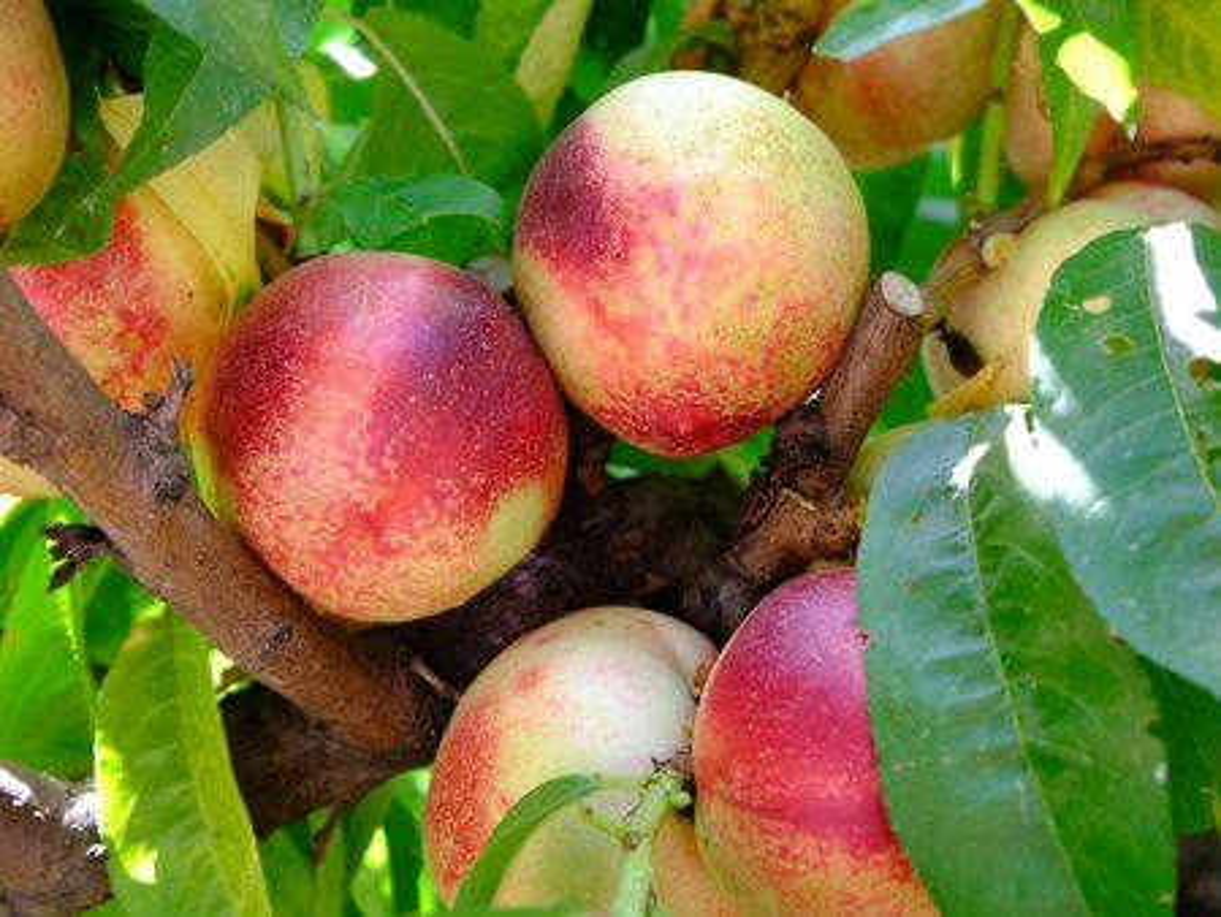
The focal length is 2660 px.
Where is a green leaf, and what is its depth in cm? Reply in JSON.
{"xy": [408, 207], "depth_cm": 50.4}
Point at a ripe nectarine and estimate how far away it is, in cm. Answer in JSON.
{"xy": [383, 435], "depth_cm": 46.3}
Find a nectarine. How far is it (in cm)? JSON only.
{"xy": [690, 259], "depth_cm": 47.3}
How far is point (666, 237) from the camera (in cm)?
47.3
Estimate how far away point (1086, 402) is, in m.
0.408
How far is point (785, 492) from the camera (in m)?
0.497
